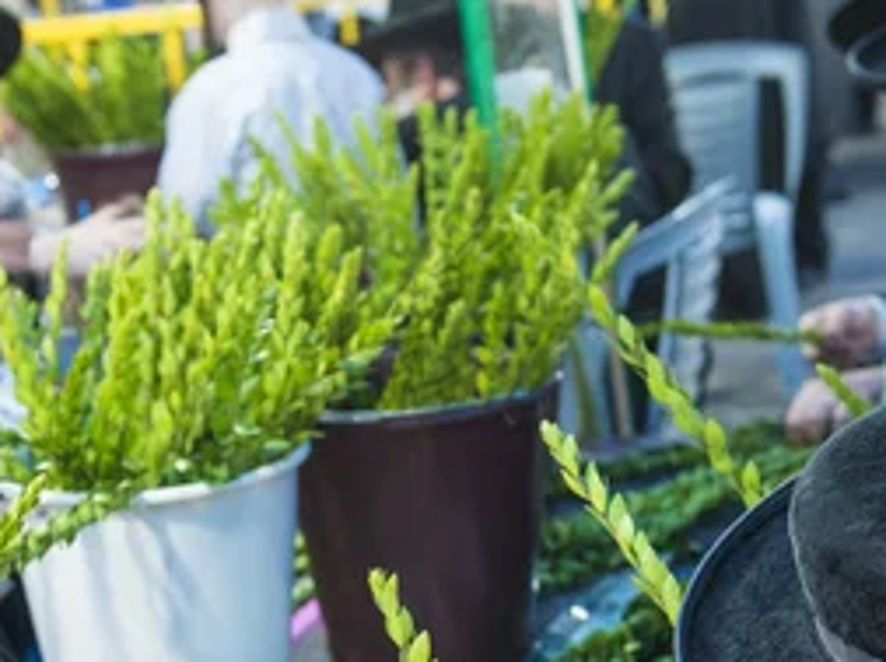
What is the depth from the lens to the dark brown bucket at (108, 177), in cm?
609.8
